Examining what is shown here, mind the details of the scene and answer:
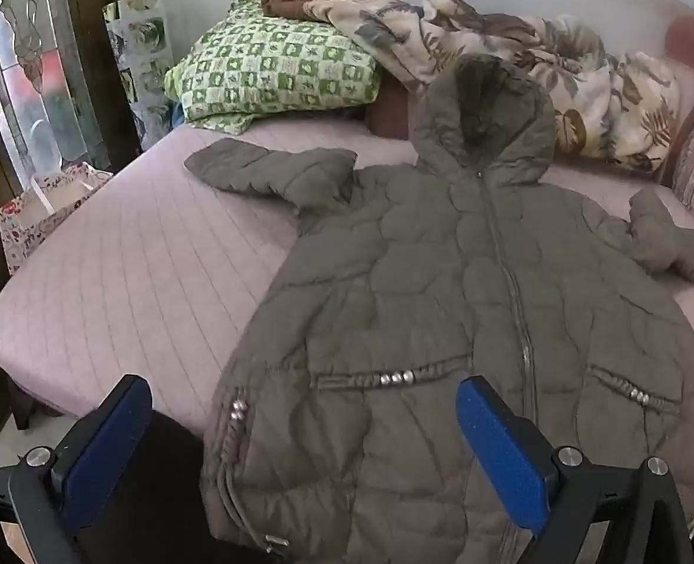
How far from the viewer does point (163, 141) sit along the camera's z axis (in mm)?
806

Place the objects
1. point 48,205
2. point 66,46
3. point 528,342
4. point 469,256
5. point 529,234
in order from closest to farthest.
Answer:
point 528,342
point 469,256
point 529,234
point 48,205
point 66,46

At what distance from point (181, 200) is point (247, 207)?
5.28 inches

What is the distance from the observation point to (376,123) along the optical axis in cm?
81.8

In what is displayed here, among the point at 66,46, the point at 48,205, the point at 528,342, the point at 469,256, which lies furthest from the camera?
the point at 66,46

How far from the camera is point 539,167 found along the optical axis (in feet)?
1.858

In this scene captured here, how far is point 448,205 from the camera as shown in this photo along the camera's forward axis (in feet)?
1.656

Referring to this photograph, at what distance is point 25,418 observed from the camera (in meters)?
0.599

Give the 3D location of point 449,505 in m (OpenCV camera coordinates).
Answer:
(0.083, 0.170, 0.234)

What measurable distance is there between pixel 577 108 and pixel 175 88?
1026 mm

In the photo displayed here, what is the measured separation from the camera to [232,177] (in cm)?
57.7

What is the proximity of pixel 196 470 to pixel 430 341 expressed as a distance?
0.230m

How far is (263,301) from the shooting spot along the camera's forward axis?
0.353 m

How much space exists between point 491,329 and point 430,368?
3.05 inches

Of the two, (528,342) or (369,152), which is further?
(369,152)

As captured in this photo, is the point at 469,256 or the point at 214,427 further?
the point at 469,256

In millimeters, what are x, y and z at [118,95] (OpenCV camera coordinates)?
(-744, -629, 915)

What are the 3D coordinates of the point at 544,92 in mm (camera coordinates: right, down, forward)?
(383, -346, 541)

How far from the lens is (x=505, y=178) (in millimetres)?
555

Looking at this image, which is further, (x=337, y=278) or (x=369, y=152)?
(x=369, y=152)

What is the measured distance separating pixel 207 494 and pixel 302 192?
35.0 cm

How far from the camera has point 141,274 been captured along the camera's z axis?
42.2 cm

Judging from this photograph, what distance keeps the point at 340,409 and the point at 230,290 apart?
202 mm
